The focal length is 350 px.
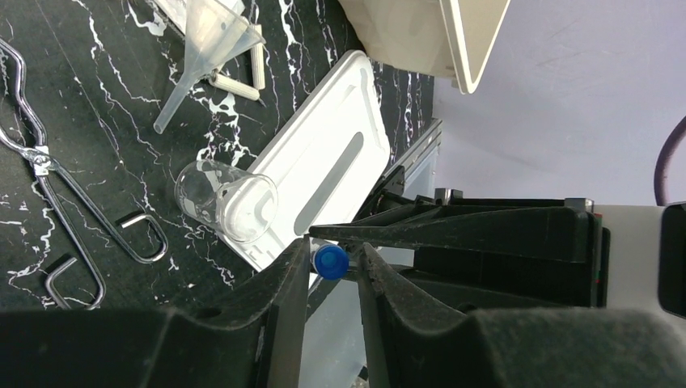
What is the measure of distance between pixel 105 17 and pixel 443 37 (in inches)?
10.98

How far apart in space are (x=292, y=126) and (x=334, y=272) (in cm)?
26.4

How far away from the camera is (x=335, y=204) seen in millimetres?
484

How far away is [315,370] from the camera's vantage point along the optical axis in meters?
0.635

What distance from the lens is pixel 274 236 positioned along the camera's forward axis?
400 mm

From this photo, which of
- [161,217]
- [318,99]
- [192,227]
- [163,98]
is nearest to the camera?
[163,98]

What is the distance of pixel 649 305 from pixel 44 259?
33.1 cm

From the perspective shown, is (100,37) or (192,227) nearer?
(100,37)

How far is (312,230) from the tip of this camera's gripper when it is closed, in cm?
3.1

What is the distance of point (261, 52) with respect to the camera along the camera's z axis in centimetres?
30.9

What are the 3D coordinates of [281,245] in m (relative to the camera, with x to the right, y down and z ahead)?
(-0.066, 0.057, 0.415)

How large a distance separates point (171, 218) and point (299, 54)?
0.209m

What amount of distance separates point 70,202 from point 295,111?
0.228 m

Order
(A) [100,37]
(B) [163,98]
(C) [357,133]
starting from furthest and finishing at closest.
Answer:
(C) [357,133] > (B) [163,98] > (A) [100,37]

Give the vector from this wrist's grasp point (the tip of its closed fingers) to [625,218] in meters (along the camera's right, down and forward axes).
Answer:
(0.130, -0.008, 0.002)

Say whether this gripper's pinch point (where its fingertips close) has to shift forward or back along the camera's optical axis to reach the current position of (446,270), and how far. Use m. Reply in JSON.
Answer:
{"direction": "forward", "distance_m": 0.048}

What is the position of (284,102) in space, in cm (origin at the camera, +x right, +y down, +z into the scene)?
(-5.5, -10.0, 36.8)

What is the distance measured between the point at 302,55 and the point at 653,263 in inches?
13.15

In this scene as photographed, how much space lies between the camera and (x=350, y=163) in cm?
49.1

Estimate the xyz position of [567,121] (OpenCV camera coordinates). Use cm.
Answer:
(42.9, -14.1, 64.2)

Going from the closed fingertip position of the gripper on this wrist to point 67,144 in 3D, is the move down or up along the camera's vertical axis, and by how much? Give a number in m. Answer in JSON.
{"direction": "up", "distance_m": 0.051}

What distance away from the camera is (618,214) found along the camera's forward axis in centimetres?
15.4

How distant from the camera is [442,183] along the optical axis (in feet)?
2.903

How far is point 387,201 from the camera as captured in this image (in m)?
0.610

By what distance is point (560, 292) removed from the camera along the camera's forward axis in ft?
0.501

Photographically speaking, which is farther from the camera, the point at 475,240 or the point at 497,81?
the point at 497,81

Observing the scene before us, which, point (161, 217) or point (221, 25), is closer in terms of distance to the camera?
point (221, 25)
